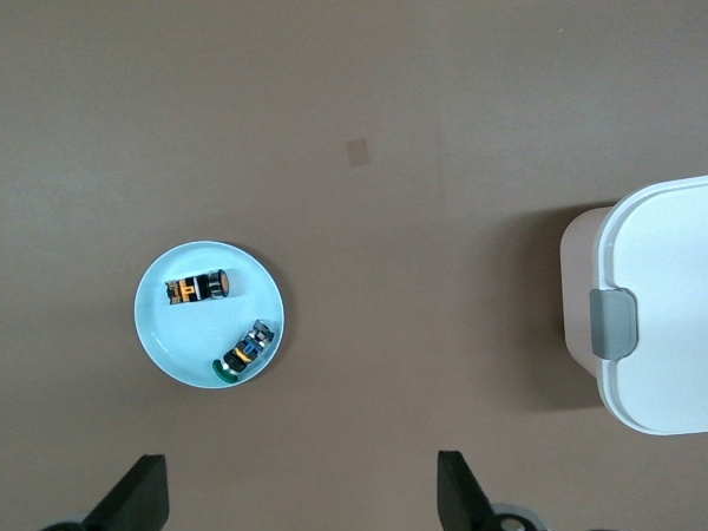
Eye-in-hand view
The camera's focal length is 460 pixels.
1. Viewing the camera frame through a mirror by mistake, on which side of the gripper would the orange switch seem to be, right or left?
right
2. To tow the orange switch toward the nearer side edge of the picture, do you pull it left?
yes
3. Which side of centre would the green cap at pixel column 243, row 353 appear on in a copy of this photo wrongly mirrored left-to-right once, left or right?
right
